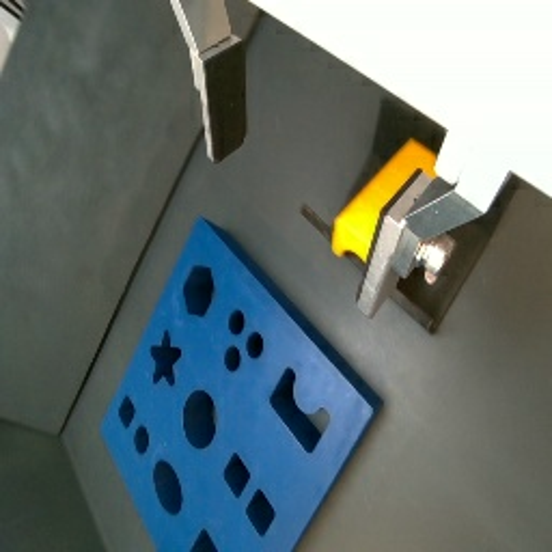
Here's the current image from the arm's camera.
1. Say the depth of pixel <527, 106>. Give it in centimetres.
Estimated at 5.9 cm.
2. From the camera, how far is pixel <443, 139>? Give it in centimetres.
27.0 cm, roughly.
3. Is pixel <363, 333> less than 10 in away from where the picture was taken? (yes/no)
no
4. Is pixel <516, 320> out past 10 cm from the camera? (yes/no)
yes
